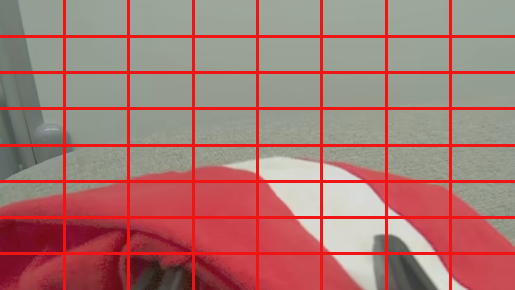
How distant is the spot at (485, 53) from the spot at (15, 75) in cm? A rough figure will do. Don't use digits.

Seventy centimetres.

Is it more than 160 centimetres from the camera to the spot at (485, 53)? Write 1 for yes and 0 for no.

0

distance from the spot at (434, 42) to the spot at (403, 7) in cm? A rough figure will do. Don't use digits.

Nine centimetres.

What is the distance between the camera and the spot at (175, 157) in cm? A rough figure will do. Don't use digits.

Twenty-eight centimetres.

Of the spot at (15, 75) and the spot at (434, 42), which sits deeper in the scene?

The spot at (434, 42).

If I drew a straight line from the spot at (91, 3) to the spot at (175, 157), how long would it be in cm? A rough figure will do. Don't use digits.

Twenty-nine centimetres.

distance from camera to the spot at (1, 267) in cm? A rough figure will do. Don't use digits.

Twelve centimetres.

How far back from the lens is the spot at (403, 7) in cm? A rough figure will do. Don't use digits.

Sixty-six centimetres.

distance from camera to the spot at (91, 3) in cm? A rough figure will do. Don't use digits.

Fifty centimetres.

